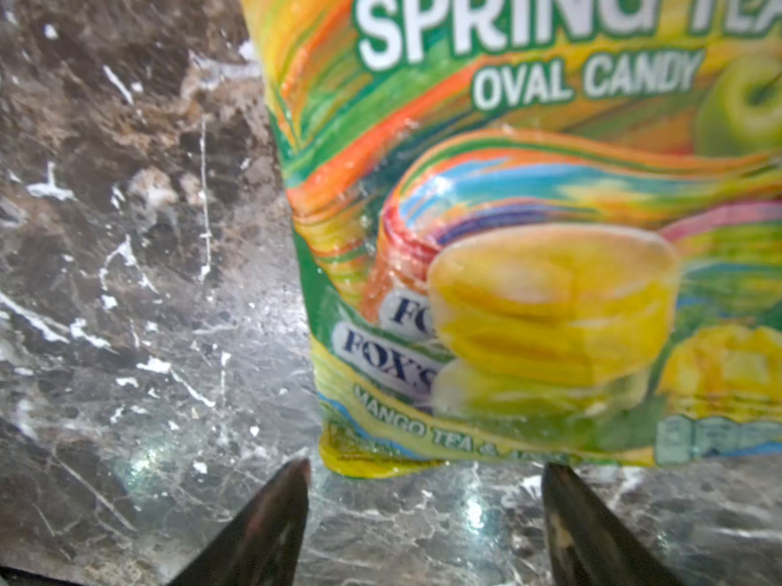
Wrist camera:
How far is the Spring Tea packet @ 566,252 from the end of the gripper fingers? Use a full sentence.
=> Measured at the fingertips, my distance to the Spring Tea packet @ 566,252 is 7.1 centimeters.
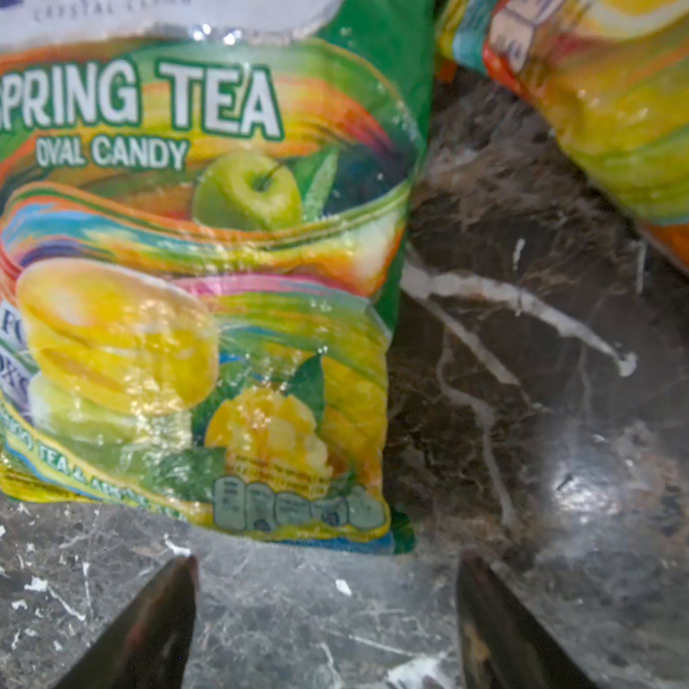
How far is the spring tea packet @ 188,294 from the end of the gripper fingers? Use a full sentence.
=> Measured at the fingertips, my distance to the spring tea packet @ 188,294 is 6.8 centimeters.
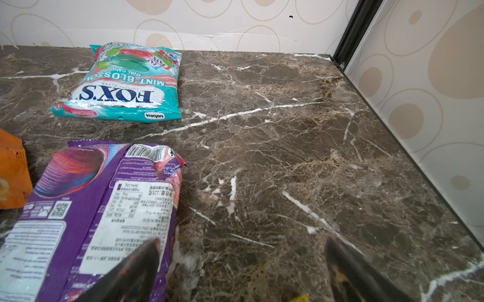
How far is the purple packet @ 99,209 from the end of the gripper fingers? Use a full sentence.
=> Measured at the fingertips, my distance to the purple packet @ 99,209 is 11.1 centimeters.
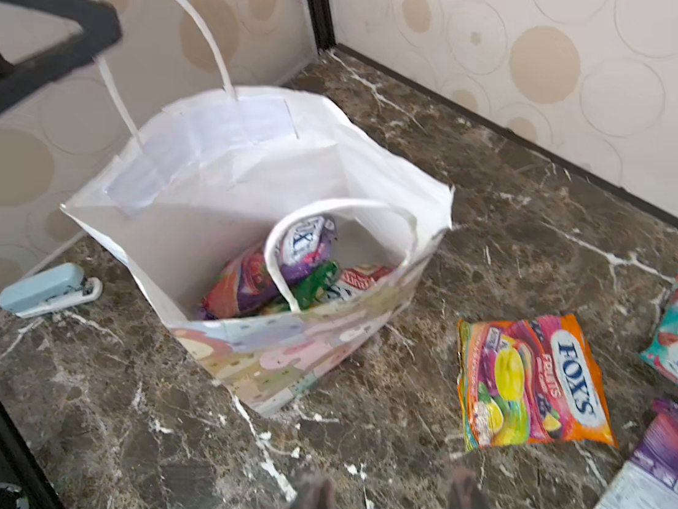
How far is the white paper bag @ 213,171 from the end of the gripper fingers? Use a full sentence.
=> Measured at the fingertips, my distance to the white paper bag @ 213,171 is 29.7 centimeters.
